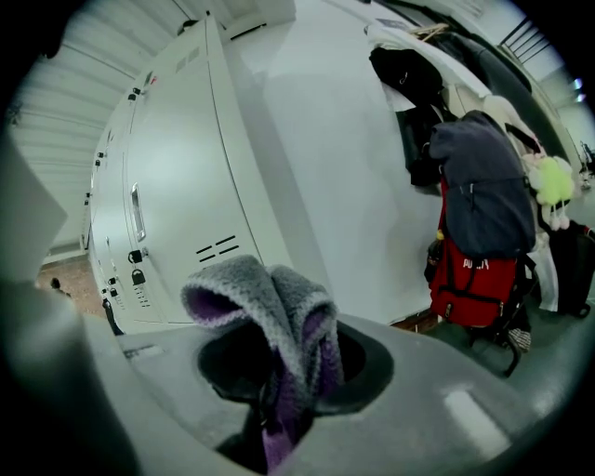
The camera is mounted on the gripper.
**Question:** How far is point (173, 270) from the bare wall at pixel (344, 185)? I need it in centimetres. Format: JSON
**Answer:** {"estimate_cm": 58.8}

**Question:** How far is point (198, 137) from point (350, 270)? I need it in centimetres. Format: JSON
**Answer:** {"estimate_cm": 62.4}

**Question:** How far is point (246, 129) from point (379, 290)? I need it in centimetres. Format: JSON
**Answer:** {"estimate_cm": 70.7}

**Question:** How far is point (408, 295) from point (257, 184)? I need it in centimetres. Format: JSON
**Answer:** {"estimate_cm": 77.8}

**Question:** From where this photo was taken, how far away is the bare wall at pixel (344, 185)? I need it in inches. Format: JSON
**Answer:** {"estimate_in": 21.0}

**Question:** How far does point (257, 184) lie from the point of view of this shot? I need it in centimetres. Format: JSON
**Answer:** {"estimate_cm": 13.1}

